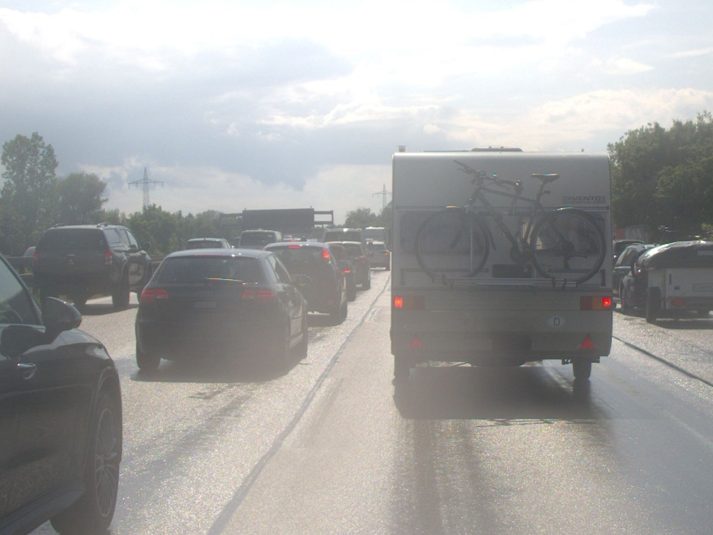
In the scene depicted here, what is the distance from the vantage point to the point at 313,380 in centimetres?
1697

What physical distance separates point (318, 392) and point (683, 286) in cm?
1345

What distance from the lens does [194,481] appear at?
10.0m

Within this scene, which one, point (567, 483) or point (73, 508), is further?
point (567, 483)

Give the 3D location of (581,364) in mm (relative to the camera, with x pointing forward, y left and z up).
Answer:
(15561, -2189, -946)

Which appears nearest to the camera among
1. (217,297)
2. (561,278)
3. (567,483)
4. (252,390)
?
(567,483)

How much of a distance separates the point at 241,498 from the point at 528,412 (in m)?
6.04

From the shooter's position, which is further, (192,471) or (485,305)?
(485,305)

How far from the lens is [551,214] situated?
15.2m

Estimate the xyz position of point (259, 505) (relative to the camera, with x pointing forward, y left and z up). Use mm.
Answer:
(9152, 559, -1363)

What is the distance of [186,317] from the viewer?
17381 millimetres

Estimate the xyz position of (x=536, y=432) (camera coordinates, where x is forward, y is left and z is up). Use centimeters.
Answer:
(1252, -141, -129)

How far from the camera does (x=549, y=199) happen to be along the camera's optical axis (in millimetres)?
15239

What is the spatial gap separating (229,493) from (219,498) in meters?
0.27

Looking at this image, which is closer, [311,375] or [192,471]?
[192,471]

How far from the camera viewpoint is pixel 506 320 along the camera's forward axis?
49.6ft

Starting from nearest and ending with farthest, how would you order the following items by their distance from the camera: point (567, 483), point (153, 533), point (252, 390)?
point (153, 533) < point (567, 483) < point (252, 390)

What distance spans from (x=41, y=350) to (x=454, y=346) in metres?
8.69

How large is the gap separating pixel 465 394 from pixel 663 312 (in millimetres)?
14122

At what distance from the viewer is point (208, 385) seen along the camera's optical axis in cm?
1649

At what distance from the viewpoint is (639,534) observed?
8256 mm

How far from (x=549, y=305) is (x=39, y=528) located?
358 inches

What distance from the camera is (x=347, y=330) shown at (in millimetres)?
26493
